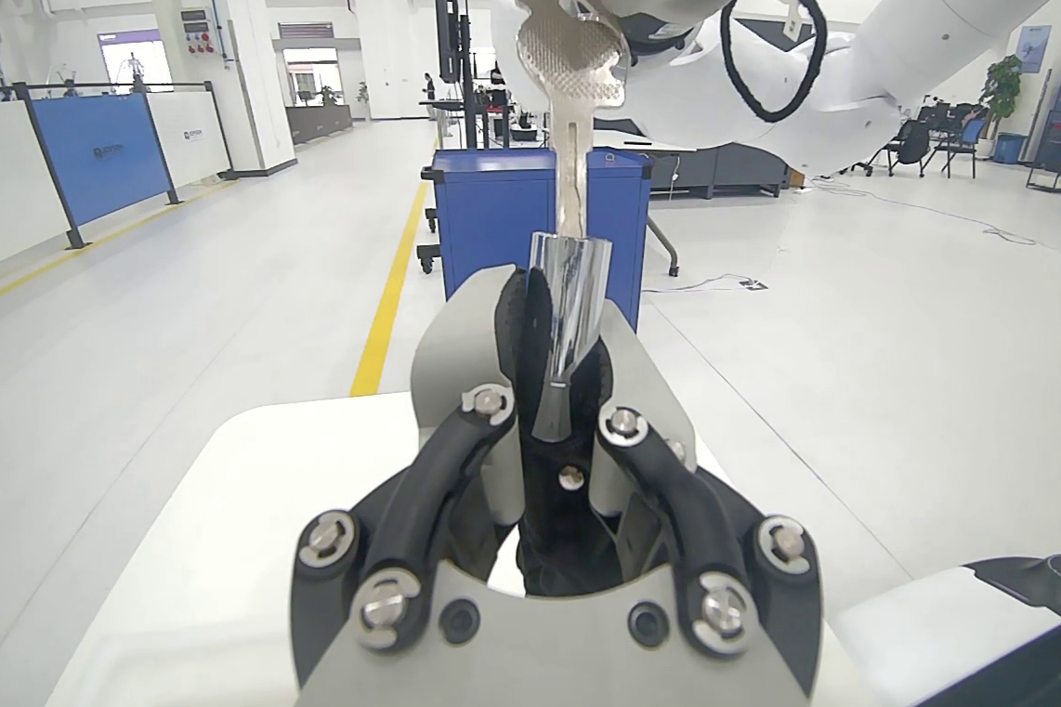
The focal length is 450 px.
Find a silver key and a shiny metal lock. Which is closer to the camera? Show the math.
Silver key: pixel (569, 58), depth ≈ 13.3 cm
Shiny metal lock: pixel (569, 319), depth ≈ 11.1 cm
Comparison: 11.1 < 13.3
Answer: shiny metal lock
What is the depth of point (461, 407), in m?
0.093
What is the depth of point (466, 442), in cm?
8.6
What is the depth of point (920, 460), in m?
1.332
